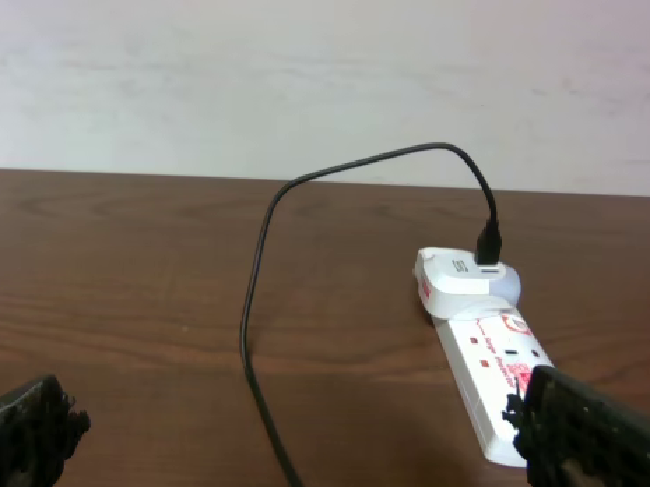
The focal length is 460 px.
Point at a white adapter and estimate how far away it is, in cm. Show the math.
Location: (467, 290)
Edges: (450, 367), (533, 333)
Size in the image = sqrt((533 - 450)**2 + (367 - 333)**2) = 90 px
Real size ~ 6.7 cm
Distance = focal length * real size / size in the image = 460 * 6.7 / 90 = 34.2 cm
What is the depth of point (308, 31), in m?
0.532
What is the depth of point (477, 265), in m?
0.342
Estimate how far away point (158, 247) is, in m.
0.462
